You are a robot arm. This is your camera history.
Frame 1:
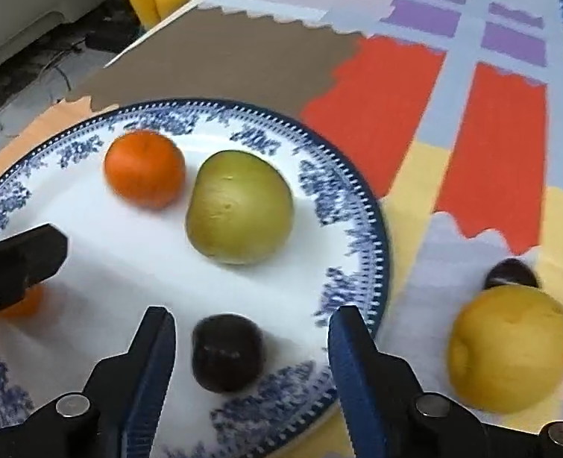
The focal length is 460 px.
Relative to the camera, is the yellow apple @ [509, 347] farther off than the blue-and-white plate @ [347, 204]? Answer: no
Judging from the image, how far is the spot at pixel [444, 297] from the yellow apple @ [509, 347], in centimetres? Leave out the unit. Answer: 6.0
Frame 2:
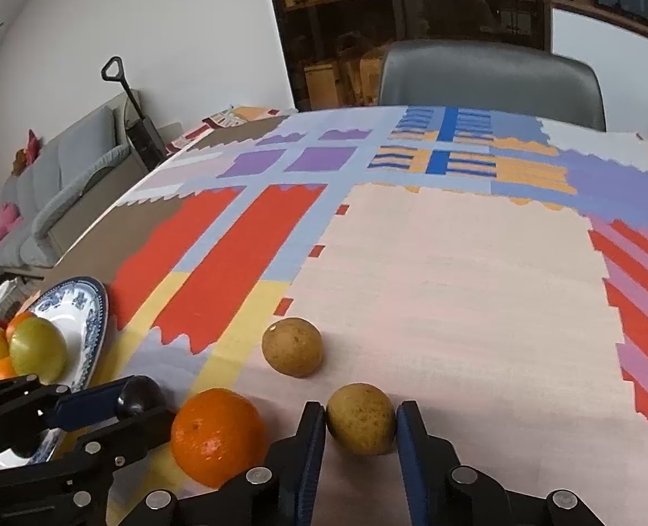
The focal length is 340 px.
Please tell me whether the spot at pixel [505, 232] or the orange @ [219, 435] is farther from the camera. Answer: spot at pixel [505, 232]
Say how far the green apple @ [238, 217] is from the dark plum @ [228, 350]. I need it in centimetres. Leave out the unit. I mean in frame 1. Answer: 5.1
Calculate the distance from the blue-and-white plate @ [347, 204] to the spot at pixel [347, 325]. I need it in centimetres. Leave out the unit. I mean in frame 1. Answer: 11.2
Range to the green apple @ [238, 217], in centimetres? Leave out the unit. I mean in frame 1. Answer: 17.4
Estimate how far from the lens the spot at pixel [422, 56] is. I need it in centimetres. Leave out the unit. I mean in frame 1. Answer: 32.4
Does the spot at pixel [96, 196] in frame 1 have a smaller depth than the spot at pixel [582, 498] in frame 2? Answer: no
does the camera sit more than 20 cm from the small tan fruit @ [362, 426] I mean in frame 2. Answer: no
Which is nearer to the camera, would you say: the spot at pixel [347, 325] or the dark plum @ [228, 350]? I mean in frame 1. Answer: spot at pixel [347, 325]
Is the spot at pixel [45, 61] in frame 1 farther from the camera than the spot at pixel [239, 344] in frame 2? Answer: yes
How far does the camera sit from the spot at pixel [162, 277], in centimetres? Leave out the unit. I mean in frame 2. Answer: 24.1
